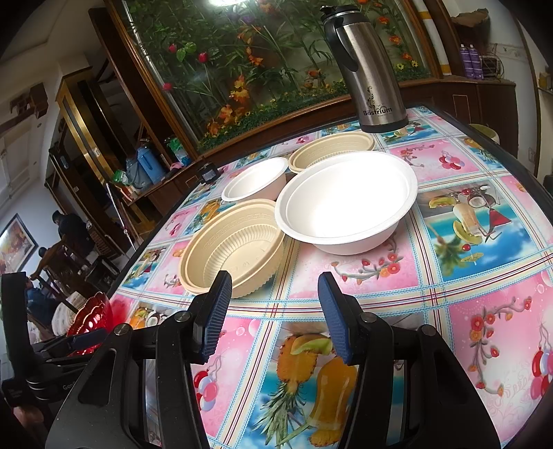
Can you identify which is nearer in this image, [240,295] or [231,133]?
[240,295]

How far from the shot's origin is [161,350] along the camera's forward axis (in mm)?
57

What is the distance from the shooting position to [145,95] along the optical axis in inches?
50.86

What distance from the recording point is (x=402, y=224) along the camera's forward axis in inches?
7.86

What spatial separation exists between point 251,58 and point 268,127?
48.2 cm

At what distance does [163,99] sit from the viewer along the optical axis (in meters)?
1.242

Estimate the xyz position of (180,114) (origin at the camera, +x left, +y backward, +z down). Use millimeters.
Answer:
(707, -1359, -848)

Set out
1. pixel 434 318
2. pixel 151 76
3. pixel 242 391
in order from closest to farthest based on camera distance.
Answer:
pixel 434 318
pixel 242 391
pixel 151 76

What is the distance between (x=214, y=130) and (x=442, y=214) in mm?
1530

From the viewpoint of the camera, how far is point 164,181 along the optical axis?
152.5 cm

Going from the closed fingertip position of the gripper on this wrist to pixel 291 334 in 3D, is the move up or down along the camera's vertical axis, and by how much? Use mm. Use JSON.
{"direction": "down", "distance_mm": 57}

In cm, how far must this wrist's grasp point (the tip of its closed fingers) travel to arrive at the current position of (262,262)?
6.1

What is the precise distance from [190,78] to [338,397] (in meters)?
1.686

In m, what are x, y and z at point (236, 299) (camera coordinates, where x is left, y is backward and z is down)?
(0.042, -0.229, 0.084)

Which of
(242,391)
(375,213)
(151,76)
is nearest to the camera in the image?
(242,391)

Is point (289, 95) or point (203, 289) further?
point (289, 95)

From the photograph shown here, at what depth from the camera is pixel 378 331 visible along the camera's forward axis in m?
0.067

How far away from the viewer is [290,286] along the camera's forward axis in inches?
8.28

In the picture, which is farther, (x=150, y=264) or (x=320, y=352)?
(x=150, y=264)

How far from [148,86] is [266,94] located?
929 mm

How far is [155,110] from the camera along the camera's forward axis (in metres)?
1.392

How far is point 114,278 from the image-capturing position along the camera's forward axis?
985 millimetres

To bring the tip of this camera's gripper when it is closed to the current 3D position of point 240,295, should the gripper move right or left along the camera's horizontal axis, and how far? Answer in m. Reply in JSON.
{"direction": "left", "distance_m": 0.036}

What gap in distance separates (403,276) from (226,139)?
1469 millimetres

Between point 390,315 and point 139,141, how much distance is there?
2248 mm

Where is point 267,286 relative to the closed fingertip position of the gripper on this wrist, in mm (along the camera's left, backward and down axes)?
(8, -96, 29)

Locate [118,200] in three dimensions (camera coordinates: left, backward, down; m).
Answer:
(1.737, -1.910, -0.284)
